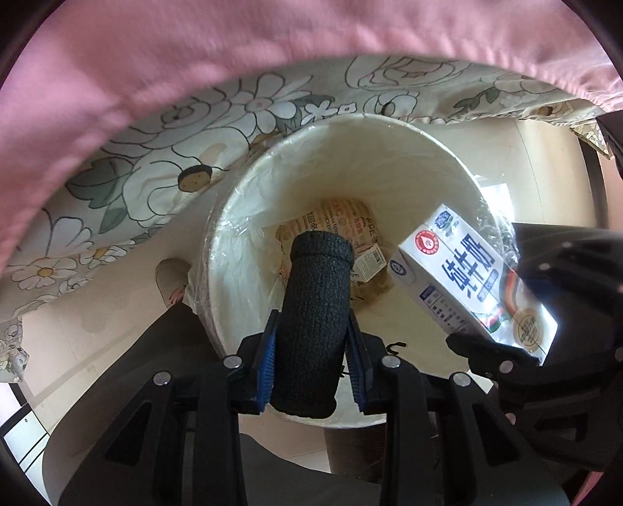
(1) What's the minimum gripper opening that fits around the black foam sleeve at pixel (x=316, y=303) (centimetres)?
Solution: 2.9 centimetres
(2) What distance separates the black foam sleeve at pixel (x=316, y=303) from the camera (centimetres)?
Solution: 10.0 centimetres
